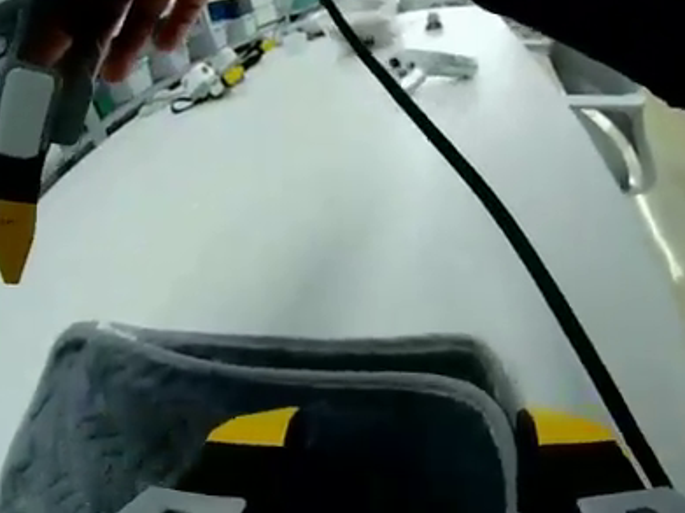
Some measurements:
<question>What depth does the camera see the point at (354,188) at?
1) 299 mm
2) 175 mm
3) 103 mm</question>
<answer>1) 299 mm</answer>
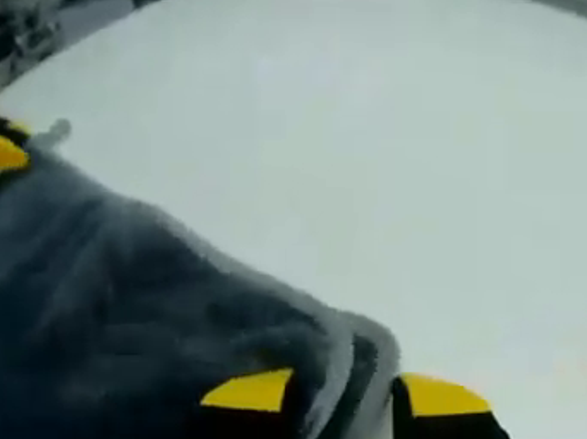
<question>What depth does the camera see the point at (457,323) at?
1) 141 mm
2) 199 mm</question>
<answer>1) 141 mm</answer>
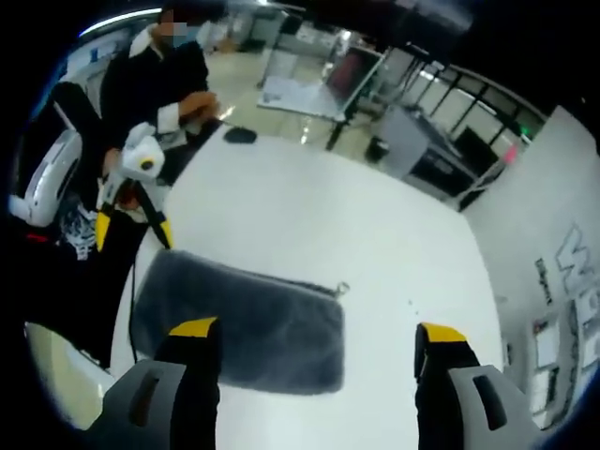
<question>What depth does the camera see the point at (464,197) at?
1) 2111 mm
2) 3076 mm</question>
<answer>1) 2111 mm</answer>
